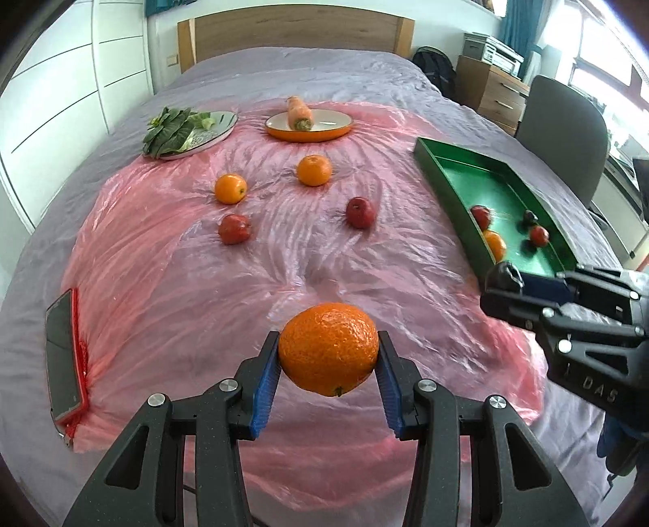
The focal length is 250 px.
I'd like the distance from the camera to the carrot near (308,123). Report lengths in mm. 382 millimeters
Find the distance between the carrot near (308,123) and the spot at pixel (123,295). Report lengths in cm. 38.7 centimeters
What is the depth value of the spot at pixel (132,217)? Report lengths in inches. 9.4 inches
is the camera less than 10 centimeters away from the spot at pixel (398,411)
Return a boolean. true
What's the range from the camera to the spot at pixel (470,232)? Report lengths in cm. 24.1 centimeters
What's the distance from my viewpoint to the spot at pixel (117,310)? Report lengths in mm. 177 millimeters
